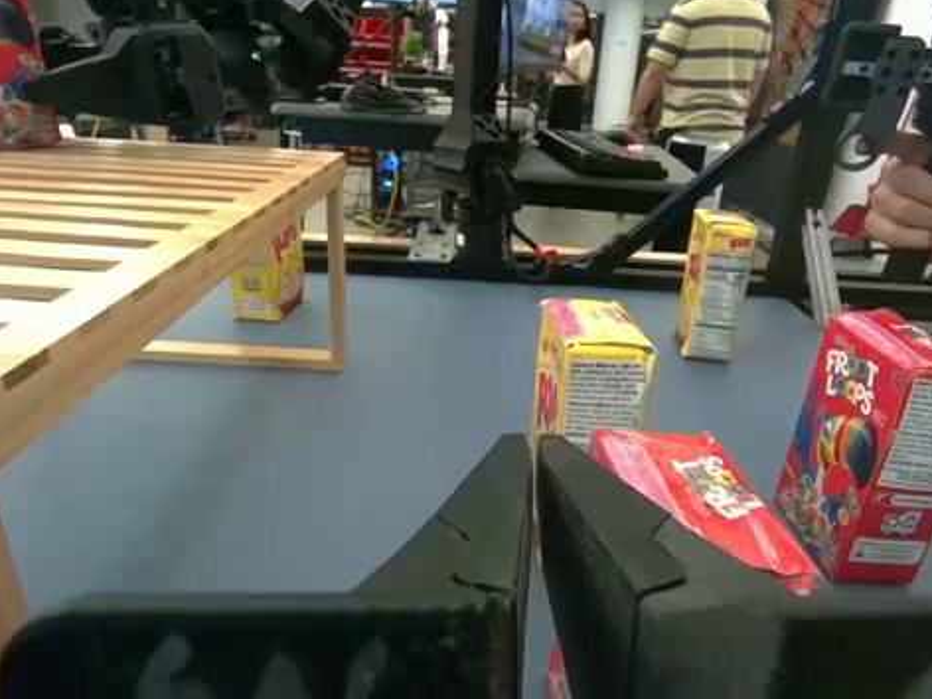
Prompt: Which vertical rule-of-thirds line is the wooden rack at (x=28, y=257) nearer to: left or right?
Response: Left

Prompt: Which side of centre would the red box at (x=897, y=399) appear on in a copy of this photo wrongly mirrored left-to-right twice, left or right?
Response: Right

